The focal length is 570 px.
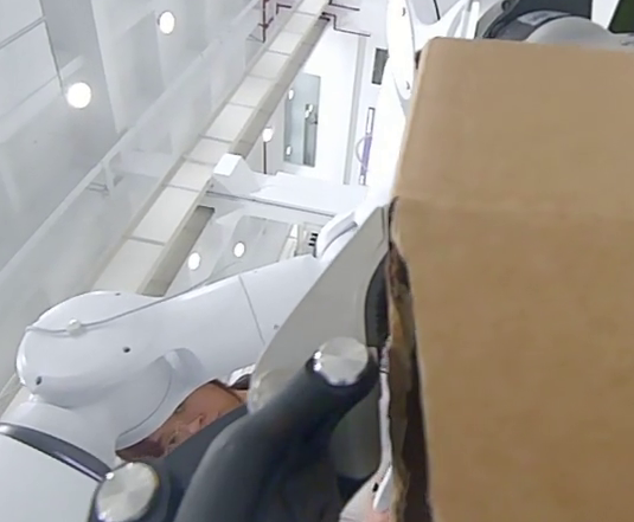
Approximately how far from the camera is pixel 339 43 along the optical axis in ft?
19.542

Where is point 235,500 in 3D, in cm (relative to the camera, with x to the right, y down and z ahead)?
(-0.9, 2.7, 7.1)

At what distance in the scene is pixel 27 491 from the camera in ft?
1.385

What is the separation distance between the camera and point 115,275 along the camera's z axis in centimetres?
550.8

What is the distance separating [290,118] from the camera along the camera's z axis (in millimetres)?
6283

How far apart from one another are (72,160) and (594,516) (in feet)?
18.891

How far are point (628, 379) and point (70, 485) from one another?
455 millimetres

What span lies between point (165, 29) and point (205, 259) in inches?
89.88

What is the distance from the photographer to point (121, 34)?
16.873ft

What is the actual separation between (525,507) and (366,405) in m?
0.033

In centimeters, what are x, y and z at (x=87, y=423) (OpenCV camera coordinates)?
(-19.0, 13.2, 52.6)

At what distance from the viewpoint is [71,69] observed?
5.061m

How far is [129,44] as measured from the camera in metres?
5.333

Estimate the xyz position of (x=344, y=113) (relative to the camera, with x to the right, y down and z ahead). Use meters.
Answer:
(0.271, -1.638, 6.053)

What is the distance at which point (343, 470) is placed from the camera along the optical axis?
0.086 meters

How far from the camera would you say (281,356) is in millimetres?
95
